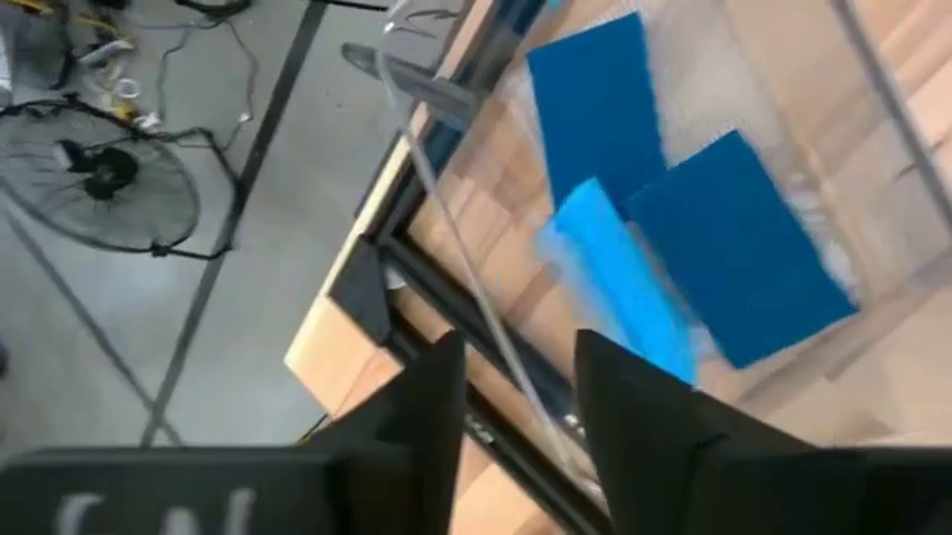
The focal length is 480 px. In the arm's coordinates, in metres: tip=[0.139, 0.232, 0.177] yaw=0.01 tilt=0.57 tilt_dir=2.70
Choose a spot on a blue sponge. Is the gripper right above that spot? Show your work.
Blue sponge: pixel (722, 229)
Where the gripper would land: (657, 276)
Gap right in the image: about 0.029 m
Gap up in the image: about 0.025 m
Image right, in the arm's axes = (cos(yaw), sin(yaw)) = (cos(0.01), sin(0.01)) = (1.000, 0.010)
Image up, in the arm's axes = (-sin(yaw), cos(yaw)) = (-0.010, 1.000)
Move = gap right * image right + gap up * image up = 0.029 * (1.000, 0.010) + 0.025 * (-0.010, 1.000) = (0.029, 0.025) m
New position = tip + move = (0.139, 0.232) + (0.029, 0.025) = (0.168, 0.257) m
Length of the move = sqrt(0.029^2 + 0.025^2) = 0.038 m
Lined up (within 0.02 m)? 0.038 >= 0.02, so no
